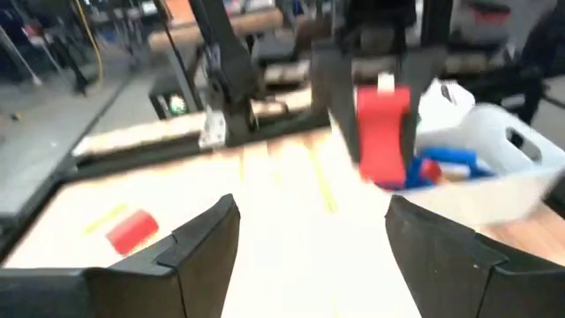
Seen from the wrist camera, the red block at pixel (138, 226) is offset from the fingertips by 0.21 m to the left.
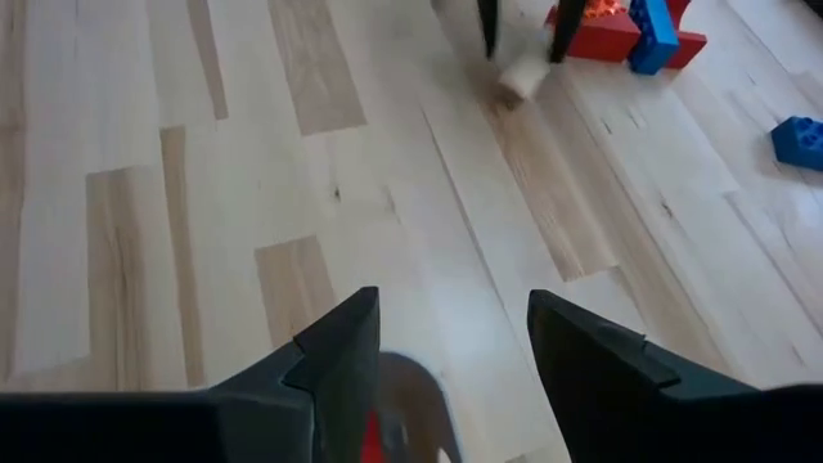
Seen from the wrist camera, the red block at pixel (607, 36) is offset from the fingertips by 0.14 m to the right.
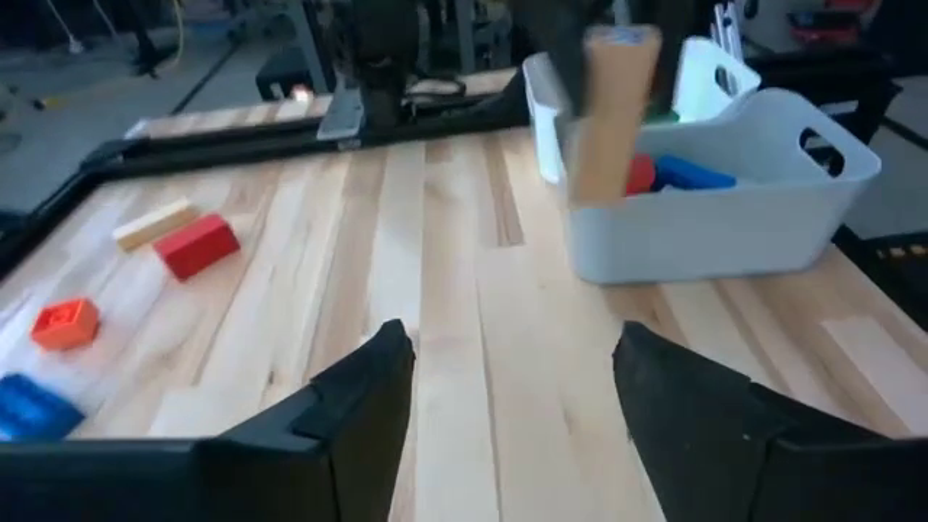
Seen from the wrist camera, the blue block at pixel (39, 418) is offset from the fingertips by 0.28 m to the left.
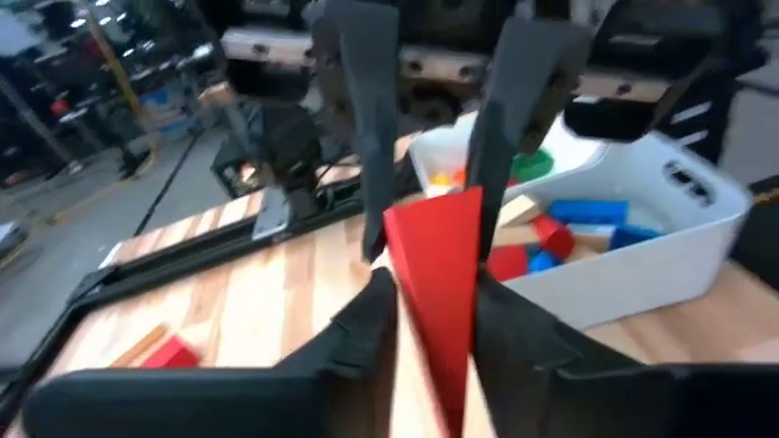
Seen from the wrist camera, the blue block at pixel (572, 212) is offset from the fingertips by 0.15 m to the right.
